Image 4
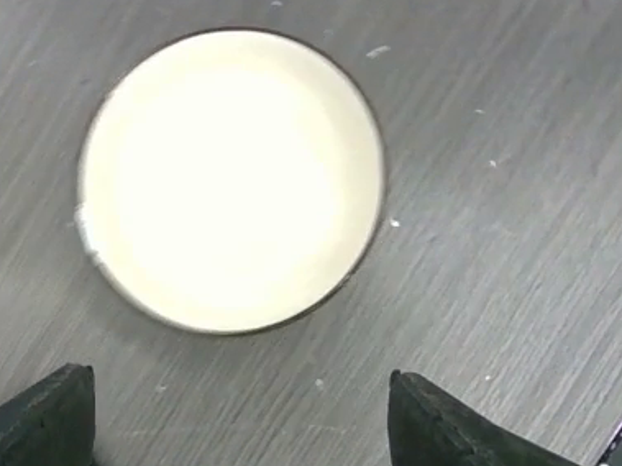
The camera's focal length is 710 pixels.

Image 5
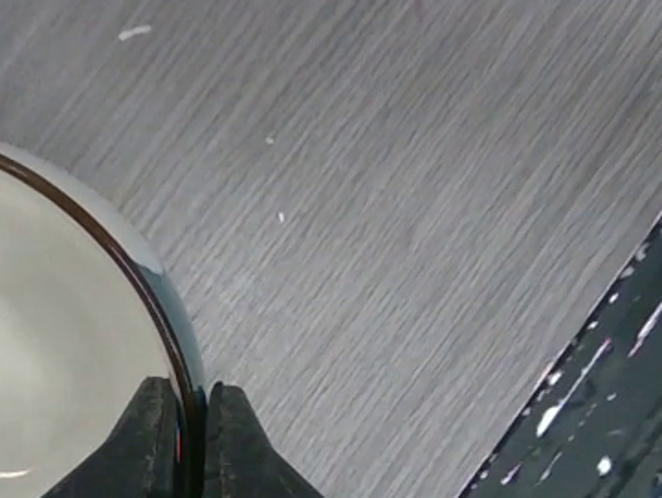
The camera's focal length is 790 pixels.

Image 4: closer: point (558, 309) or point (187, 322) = point (187, 322)
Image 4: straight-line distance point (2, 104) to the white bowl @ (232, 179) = 5.6 inches
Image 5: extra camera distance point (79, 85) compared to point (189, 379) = 3.6 inches
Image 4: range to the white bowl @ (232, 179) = 10.0 inches
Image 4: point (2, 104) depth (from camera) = 12.8 inches
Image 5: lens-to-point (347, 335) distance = 10.1 inches
